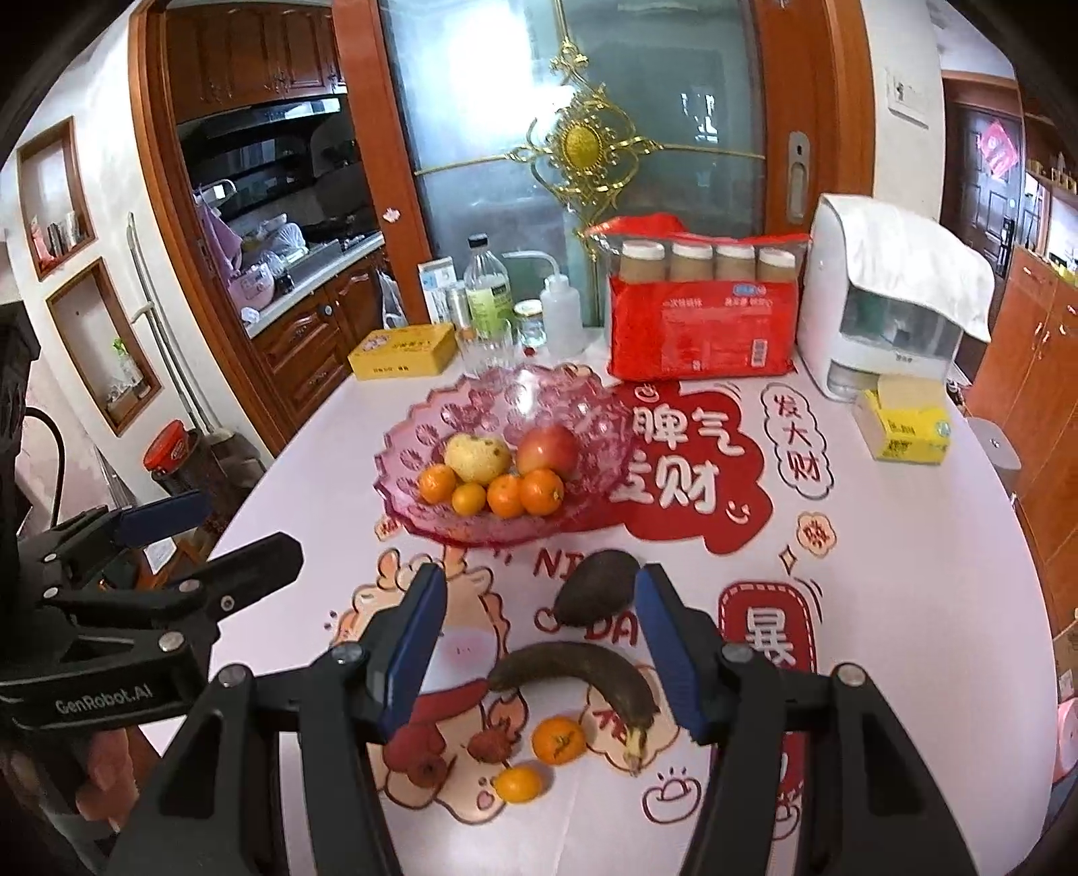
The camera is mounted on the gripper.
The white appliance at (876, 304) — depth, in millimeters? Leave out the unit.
371

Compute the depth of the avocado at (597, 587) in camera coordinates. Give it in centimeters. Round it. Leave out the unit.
31

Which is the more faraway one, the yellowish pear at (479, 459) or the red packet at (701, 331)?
red packet

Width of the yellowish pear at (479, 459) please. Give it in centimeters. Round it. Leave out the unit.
5

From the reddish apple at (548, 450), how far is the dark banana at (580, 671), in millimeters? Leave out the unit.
215

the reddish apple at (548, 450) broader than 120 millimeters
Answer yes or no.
No.

